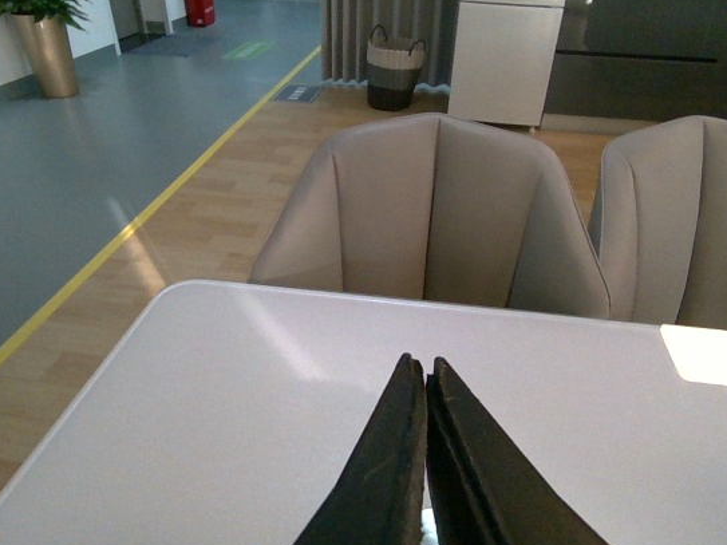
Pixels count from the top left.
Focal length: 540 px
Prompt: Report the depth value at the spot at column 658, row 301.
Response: about 81.7 centimeters

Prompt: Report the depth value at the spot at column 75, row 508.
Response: about 45.9 centimeters

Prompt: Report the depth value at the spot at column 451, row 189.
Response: about 75.6 centimeters

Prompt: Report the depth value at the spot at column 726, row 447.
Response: about 51.6 centimeters

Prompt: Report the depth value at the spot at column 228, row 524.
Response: about 44.6 centimeters

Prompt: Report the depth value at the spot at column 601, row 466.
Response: about 49.7 centimeters

